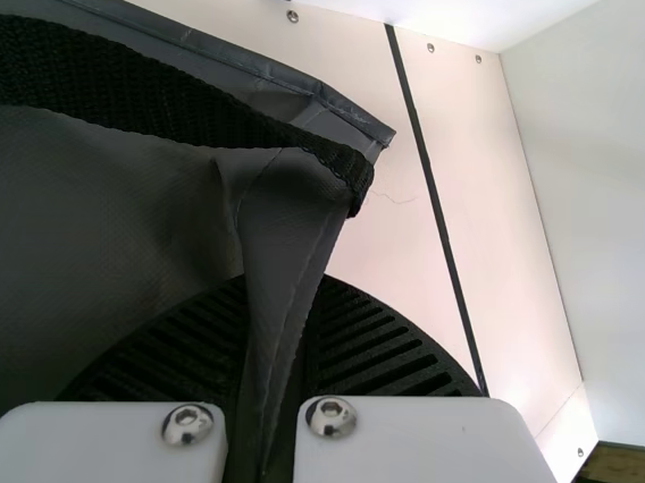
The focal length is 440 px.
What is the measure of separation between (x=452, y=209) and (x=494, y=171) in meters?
0.145

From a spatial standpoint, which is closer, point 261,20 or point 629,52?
point 261,20

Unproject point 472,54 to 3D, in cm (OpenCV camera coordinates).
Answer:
(23.3, -29.0, 68.9)

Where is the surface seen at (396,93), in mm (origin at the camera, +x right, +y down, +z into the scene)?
(90, -180, 541)

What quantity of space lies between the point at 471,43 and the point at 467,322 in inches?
16.94

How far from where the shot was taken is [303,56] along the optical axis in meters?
0.453

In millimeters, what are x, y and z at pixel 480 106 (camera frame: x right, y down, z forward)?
(240, -205, 674)

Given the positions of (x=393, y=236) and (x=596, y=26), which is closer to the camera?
(x=393, y=236)

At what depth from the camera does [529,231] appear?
70.4 centimetres

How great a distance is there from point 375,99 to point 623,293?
19.38 inches

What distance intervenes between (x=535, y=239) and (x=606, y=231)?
10.0 centimetres

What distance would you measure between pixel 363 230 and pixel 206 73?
0.223 metres

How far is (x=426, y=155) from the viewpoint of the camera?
1.825 feet

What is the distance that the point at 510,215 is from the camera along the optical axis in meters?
0.671

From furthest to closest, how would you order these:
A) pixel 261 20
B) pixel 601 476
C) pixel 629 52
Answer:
1. pixel 601 476
2. pixel 629 52
3. pixel 261 20

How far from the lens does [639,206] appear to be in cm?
64.0

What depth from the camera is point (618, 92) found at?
0.643m

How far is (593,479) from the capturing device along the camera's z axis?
211.5 centimetres

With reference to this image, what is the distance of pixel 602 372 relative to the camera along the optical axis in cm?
70.9

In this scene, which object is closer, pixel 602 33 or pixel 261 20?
pixel 261 20

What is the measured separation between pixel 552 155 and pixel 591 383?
0.379 m

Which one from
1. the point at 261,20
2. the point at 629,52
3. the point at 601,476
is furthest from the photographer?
the point at 601,476

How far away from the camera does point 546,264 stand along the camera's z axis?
722 mm
